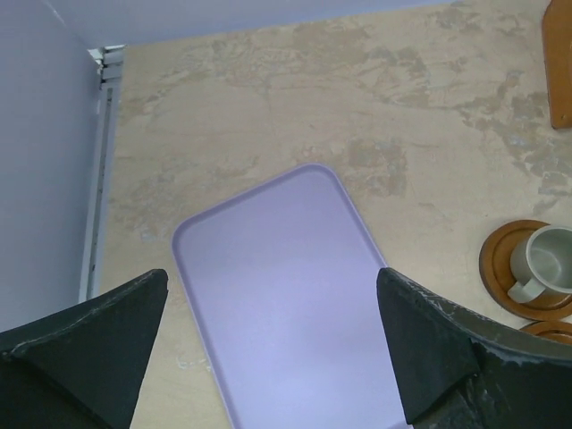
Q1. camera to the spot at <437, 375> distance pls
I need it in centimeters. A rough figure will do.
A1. 9

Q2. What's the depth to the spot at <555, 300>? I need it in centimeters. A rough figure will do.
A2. 36

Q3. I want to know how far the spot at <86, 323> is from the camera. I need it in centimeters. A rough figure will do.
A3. 9

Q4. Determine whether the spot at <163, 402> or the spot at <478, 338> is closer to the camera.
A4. spot at <478, 338>

